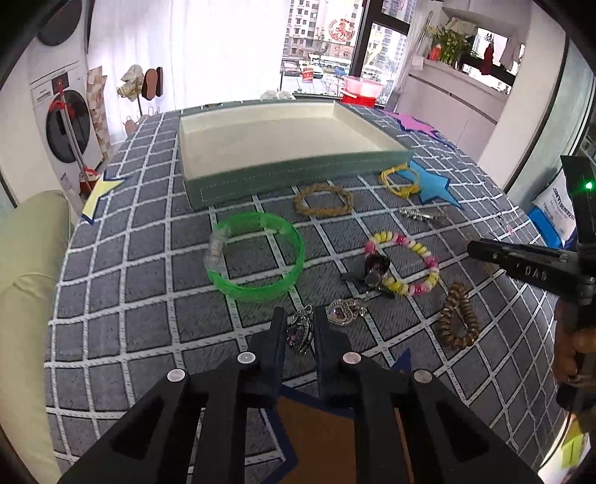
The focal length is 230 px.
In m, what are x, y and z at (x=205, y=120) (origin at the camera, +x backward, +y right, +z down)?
(-0.295, -0.149, -0.211)

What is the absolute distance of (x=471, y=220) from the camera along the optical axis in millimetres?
250

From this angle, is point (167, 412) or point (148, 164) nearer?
point (167, 412)

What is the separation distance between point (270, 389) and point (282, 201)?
17.6 centimetres

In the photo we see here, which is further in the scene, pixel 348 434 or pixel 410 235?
pixel 410 235

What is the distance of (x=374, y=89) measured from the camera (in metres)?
1.499

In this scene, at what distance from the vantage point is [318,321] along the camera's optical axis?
10.3 centimetres

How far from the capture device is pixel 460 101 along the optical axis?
112.1 cm

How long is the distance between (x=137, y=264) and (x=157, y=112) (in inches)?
75.11

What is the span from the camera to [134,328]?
0.123 m

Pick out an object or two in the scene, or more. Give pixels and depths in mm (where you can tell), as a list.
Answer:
- silver charm brooch (298, 333): 138 mm
- green bangle (257, 256)
- washing machine (79, 118)
- silver heart pendant (340, 312): 152 mm
- braided tan bracelet (323, 201)
- brown coil hair tie (458, 316)

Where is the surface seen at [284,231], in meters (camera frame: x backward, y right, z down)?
(-0.185, -0.013, -0.018)

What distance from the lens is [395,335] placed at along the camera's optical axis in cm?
14.6

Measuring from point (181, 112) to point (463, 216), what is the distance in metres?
0.533

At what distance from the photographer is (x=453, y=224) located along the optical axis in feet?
0.771

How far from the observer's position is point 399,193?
0.804 ft

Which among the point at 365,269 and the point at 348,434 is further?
the point at 365,269
